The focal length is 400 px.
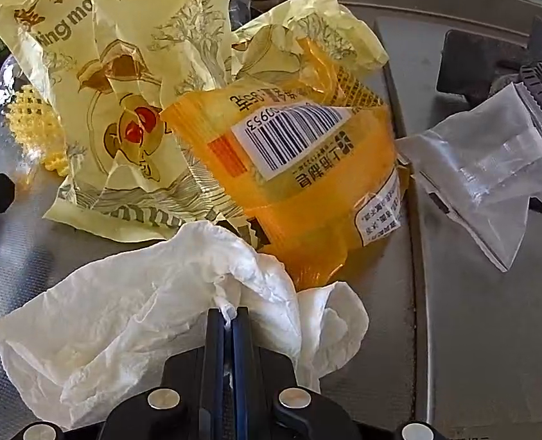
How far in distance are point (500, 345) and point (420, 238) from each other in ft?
0.172

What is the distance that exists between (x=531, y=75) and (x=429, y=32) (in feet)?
0.465

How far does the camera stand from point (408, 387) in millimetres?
116

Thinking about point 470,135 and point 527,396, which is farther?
point 470,135

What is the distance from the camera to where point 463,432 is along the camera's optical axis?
9.4 centimetres

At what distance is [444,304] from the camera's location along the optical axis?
4.93 inches

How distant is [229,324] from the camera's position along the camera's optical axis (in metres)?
0.110

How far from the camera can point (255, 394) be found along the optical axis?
79 mm

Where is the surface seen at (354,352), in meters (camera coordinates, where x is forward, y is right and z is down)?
(0.117, 0.027, 0.041)

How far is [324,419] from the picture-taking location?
0.230ft

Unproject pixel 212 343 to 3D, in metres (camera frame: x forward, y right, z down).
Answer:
(0.097, -0.014, 0.032)

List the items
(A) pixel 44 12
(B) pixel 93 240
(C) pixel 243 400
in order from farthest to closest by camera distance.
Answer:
(B) pixel 93 240
(A) pixel 44 12
(C) pixel 243 400

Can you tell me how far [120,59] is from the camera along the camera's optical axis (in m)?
0.136

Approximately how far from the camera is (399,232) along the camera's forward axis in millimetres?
163

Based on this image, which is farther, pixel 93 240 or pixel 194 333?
pixel 93 240

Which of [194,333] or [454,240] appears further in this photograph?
[454,240]

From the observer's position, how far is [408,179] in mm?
169

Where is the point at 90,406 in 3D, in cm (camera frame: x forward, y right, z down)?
(9.2, -4.9, 5.2)

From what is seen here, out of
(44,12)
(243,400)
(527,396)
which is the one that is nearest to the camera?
(243,400)

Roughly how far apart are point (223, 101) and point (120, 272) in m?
0.060

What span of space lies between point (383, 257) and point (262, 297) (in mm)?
64

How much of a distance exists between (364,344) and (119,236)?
0.347ft

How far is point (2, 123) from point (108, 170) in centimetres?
7.5
